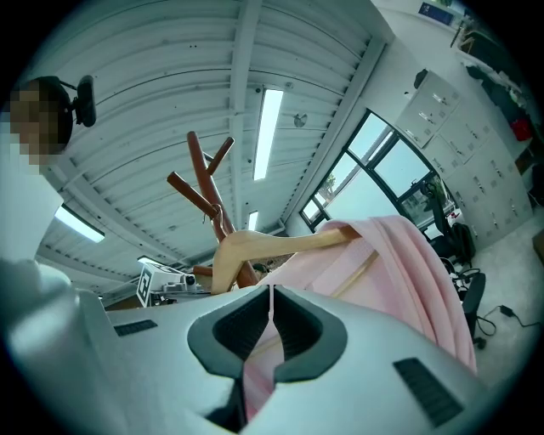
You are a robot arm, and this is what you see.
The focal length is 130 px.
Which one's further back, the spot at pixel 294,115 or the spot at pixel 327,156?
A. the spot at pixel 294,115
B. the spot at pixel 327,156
B
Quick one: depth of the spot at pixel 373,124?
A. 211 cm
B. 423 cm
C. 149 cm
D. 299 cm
C
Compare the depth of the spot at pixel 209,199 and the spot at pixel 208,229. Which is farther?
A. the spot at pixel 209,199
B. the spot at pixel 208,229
B
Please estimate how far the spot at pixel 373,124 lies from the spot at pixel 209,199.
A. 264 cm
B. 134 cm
A
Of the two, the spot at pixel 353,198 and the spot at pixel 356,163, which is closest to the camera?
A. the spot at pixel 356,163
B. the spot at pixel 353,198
A
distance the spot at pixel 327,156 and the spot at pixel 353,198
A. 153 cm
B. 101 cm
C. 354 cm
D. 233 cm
B
